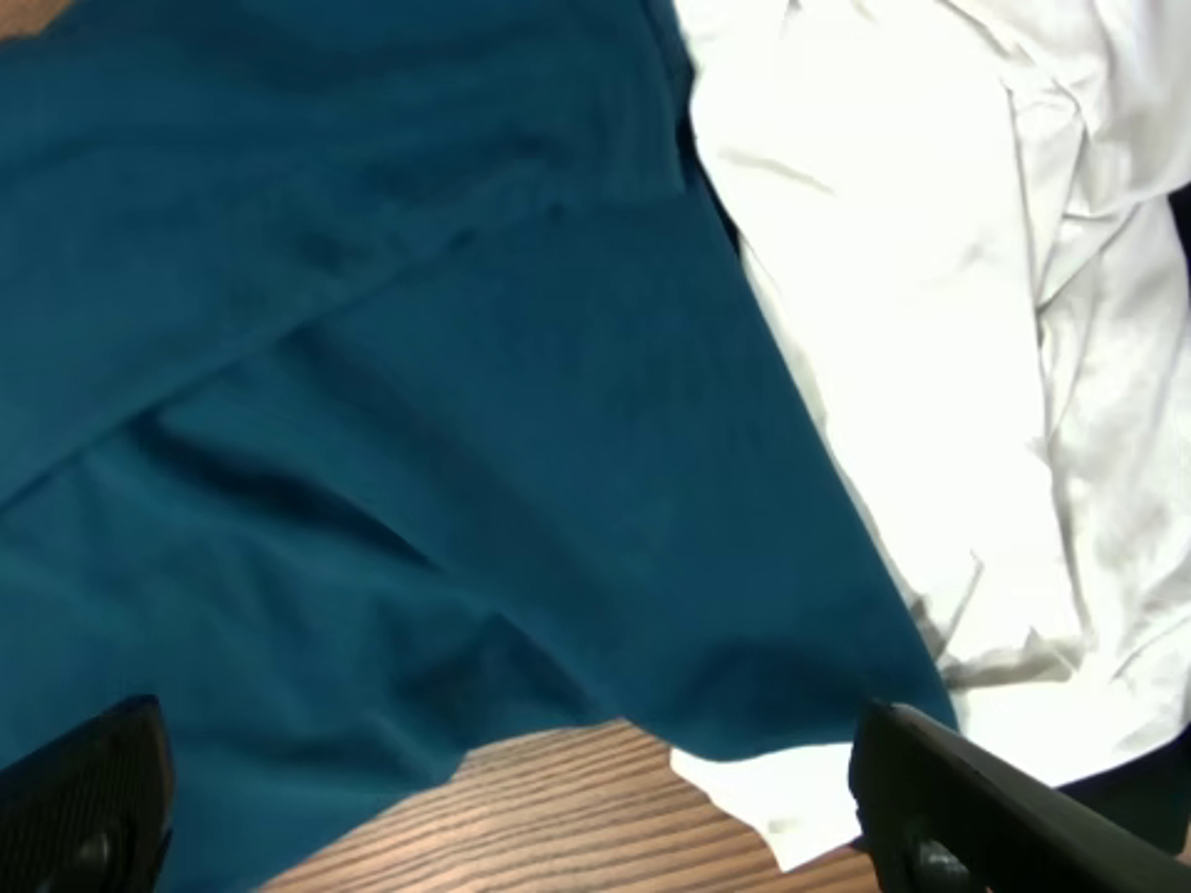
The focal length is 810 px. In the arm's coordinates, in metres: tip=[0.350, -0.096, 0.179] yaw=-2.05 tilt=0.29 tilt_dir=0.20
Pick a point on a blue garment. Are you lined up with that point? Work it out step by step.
Blue garment: at (274, 417)
Spot straight below the gripper: (631, 443)
Offset right in the image: about -0.134 m
Offset up in the image: about 0.002 m
Image right, in the arm's axes = (cos(yaw), sin(yaw)) = (cos(-2.05), sin(-2.05)) = (-0.461, -0.887)
Image up, in the arm's axes = (-sin(yaw), cos(yaw)) = (0.887, -0.461)
Move = offset right * image right + offset up * image up = -0.134 * (-0.461, -0.887) + 0.002 * (0.887, -0.461) = (0.064, 0.118) m
Target = tip + move = (0.350, -0.096) + (0.064, 0.118) = (0.414, 0.022) m
Length of the move = sqrt(0.064^2 + 0.118^2) = 0.134 m
Lined up (within 0.02 m)? 0.134 >= 0.02, so no
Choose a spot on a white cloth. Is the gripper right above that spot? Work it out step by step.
White cloth: at (951, 145)
Spot straight below the gripper: (631, 443)
Offset right in the image: about 0.087 m
Offset up in the image: about 0.091 m
Image right, in the arm's axes = (cos(yaw), sin(yaw)) = (cos(-2.05), sin(-2.05)) = (-0.461, -0.887)
Image up, in the arm's axes = (-sin(yaw), cos(yaw)) = (0.887, -0.461)
Move = offset right * image right + offset up * image up = 0.087 * (-0.461, -0.887) + 0.091 * (0.887, -0.461) = (0.041, -0.119) m
Target = tip + move = (0.350, -0.096) + (0.041, -0.119) = (0.391, -0.215) m
Length of the move = sqrt(0.041^2 + (-0.119)^2) = 0.126 m
Lined up (within 0.02 m)? 0.126 >= 0.02, so no
